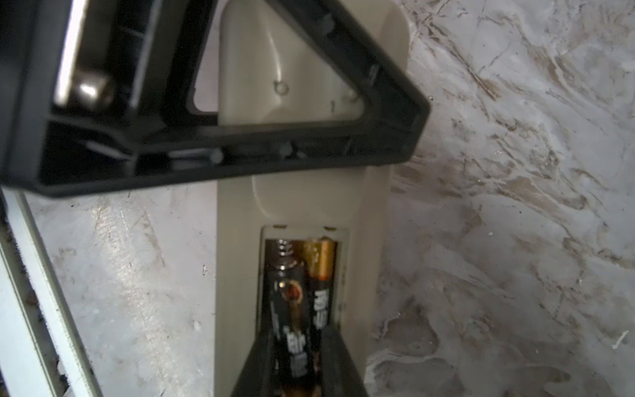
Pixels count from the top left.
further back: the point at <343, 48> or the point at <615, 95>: The point at <615, 95>
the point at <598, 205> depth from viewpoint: 0.268 m
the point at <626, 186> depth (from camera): 0.275 m
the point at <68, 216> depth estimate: 0.205 m
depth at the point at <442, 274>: 0.241 m
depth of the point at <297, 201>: 0.086 m
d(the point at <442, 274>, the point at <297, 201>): 0.186 m
